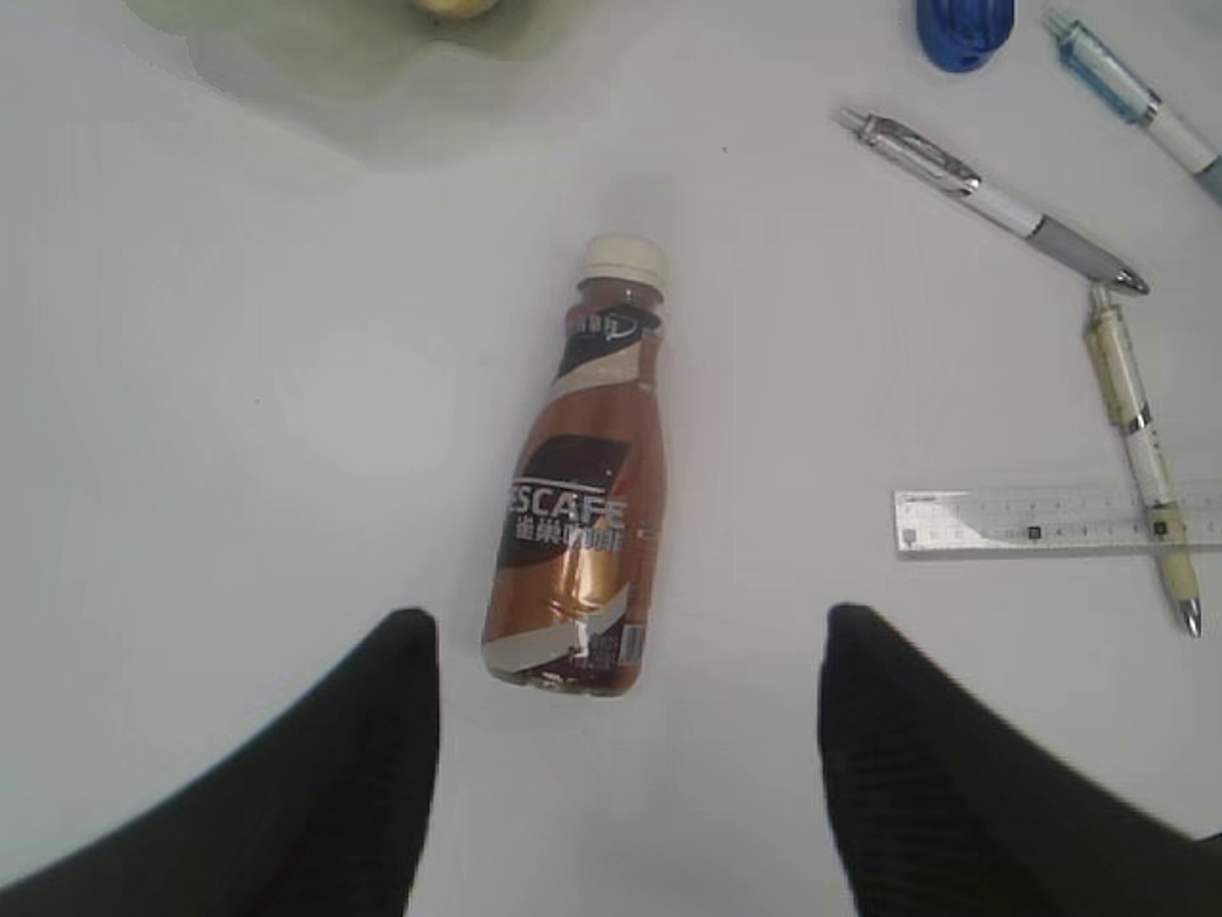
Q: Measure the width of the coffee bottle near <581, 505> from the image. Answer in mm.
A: 52
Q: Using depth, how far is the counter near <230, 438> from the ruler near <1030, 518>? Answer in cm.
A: 32.0
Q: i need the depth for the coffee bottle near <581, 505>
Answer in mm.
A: 316
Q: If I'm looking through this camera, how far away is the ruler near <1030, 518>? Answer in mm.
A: 384
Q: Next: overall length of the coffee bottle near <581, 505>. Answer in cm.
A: 16.1
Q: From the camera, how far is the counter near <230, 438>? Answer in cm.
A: 36.6
